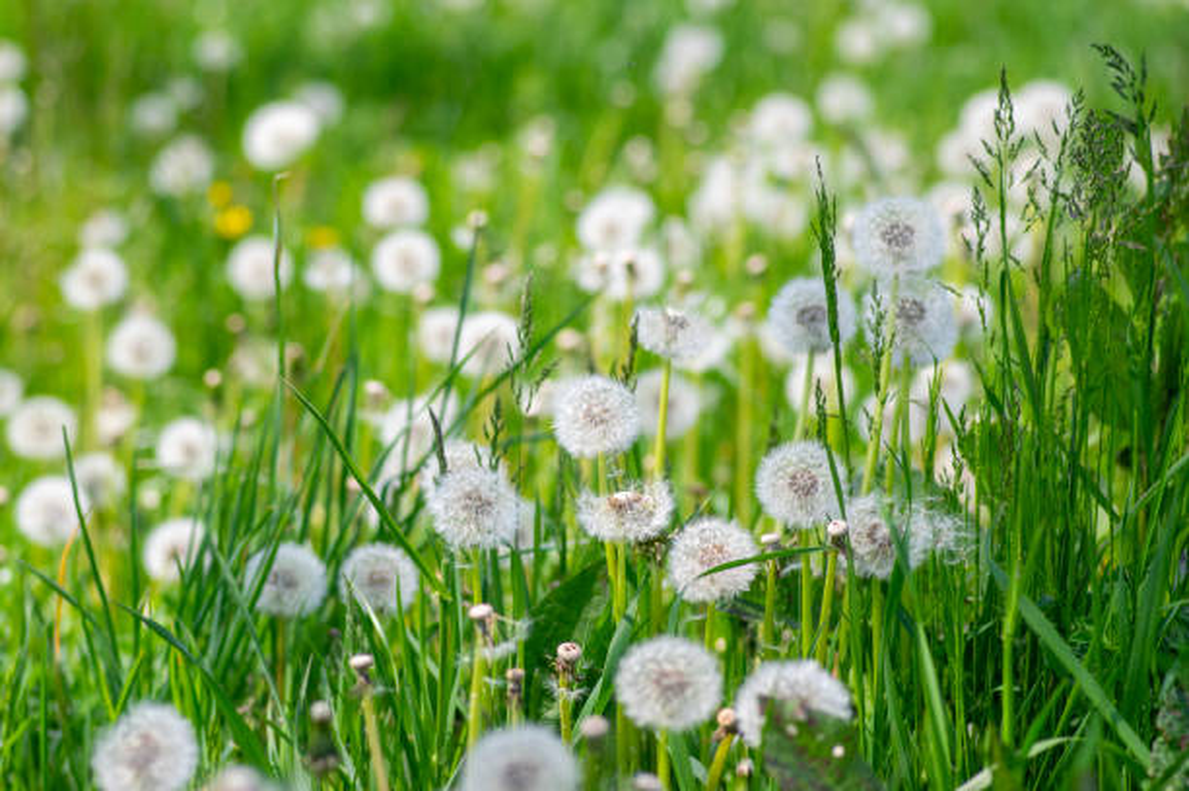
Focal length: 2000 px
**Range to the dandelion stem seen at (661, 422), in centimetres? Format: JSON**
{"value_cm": 91.6}

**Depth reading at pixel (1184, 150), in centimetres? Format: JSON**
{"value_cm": 94.5}

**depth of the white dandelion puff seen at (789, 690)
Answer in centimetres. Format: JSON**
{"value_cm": 77.6}

